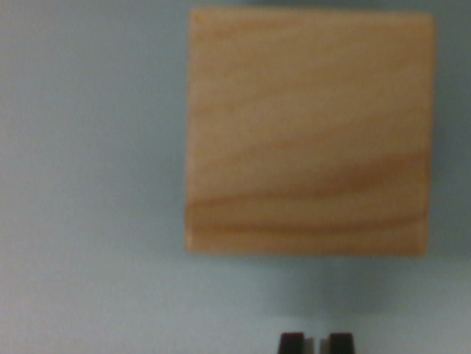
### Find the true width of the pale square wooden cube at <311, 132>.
4.4 cm.

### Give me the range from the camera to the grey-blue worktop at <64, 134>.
15.7 cm.

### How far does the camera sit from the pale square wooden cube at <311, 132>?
12.1 cm.

